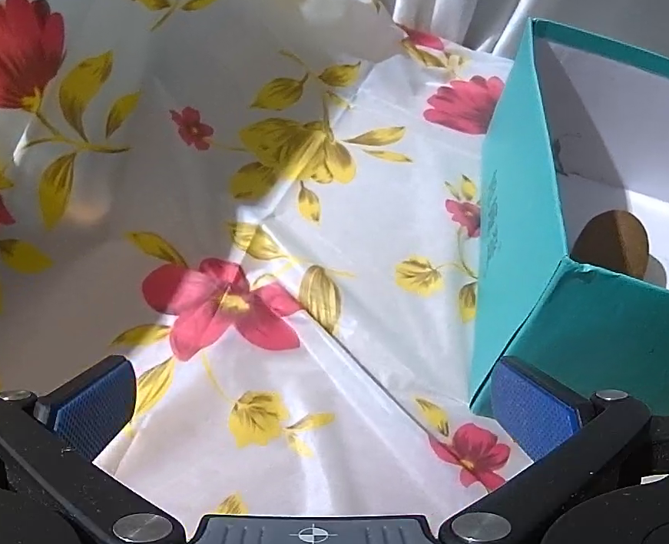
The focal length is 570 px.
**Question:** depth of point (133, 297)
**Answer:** Maybe 0.280 m.

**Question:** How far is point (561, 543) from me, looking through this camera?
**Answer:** Looks like 0.060 m.

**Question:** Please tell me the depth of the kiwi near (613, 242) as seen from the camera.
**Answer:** Roughly 0.292 m from the viewpoint.

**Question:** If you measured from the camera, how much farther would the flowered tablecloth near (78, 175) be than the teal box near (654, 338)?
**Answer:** 0.100 m farther.

